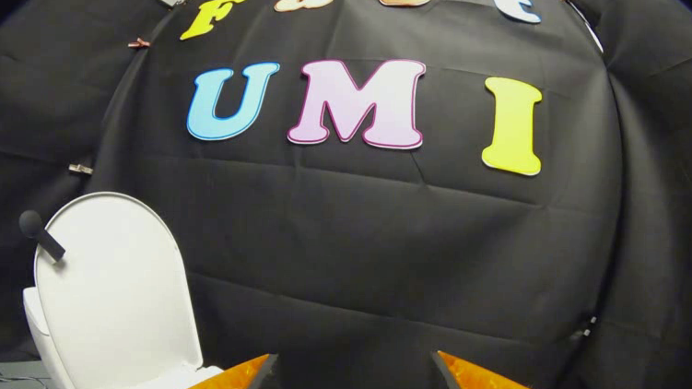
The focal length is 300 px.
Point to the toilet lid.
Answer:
(119, 300)

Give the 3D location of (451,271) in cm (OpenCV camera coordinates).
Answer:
(24.3, 19.7, 63.9)

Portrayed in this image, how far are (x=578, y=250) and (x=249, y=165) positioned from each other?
0.911 meters

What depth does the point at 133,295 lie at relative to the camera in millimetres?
446

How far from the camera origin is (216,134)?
86.9 centimetres

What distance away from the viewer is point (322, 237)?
72.3 cm

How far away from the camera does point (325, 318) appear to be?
2.225ft

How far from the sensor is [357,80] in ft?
2.621

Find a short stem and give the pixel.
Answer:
(42, 234)

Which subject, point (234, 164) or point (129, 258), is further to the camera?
point (234, 164)

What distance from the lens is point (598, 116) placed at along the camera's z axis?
63.5cm

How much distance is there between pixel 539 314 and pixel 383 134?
0.647 metres

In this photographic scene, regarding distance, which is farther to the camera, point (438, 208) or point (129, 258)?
point (438, 208)

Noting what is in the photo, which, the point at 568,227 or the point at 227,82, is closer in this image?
the point at 568,227

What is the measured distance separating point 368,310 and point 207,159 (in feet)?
2.228

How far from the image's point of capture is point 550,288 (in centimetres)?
57.7

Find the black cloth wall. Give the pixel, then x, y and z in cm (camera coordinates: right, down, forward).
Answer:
[369, 264], at (5.3, 18.5, 68.4)

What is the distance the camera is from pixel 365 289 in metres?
0.673

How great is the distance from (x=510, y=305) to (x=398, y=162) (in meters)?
0.480

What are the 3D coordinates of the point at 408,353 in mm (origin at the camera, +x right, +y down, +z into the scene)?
(150, 431, 616)
